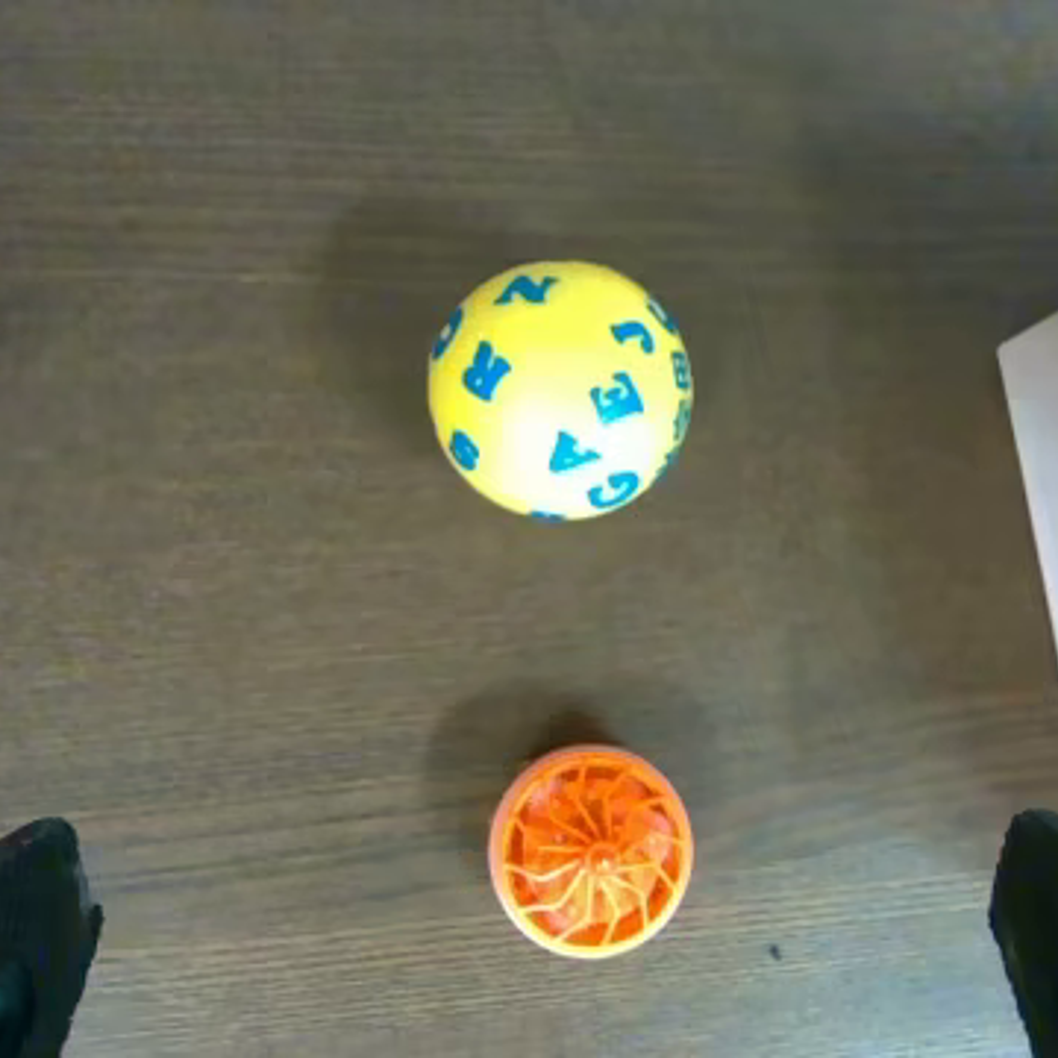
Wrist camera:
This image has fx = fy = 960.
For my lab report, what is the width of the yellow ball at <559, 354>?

roughly 6.3 centimetres

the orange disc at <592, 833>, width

roughly 5.1 centimetres

